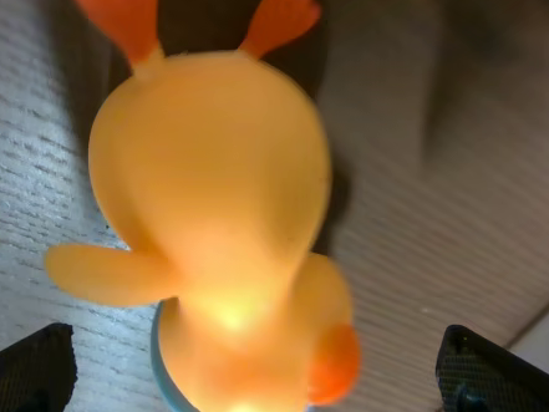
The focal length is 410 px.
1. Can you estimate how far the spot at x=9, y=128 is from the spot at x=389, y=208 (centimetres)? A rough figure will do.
approx. 12 centimetres
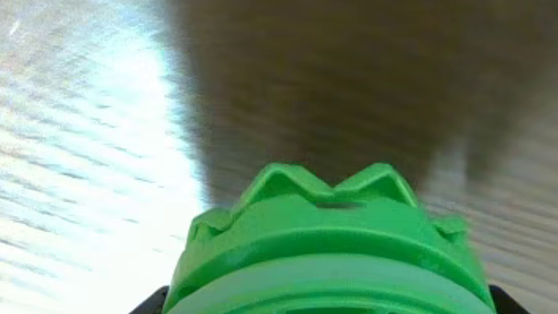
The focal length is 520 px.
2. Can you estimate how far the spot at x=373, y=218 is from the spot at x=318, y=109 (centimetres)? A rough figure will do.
approx. 3 centimetres
